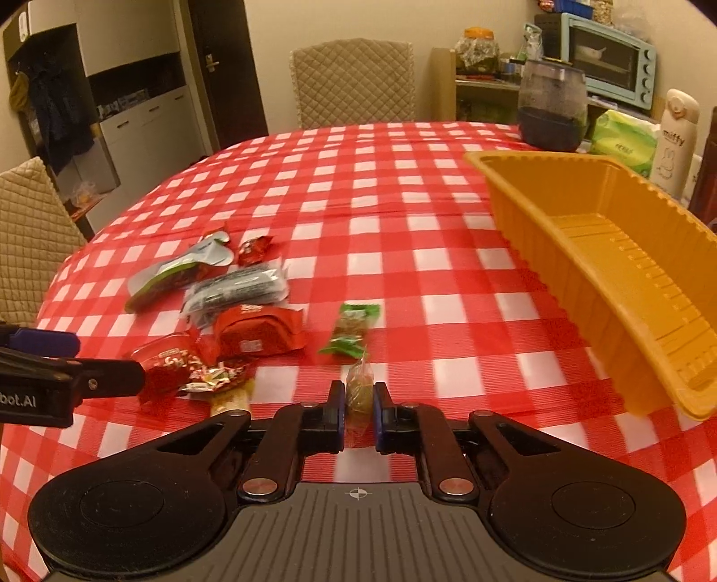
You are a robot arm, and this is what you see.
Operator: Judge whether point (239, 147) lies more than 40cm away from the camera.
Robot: Yes.
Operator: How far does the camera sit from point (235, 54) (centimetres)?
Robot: Close to 216.3cm.
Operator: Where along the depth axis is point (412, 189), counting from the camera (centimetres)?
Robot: 35.6cm from the camera.
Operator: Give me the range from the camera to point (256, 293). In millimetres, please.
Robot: Its depth is about 230mm.
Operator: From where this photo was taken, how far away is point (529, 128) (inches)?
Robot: 17.6in from the camera.
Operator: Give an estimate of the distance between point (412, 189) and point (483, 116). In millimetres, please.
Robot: 1143mm
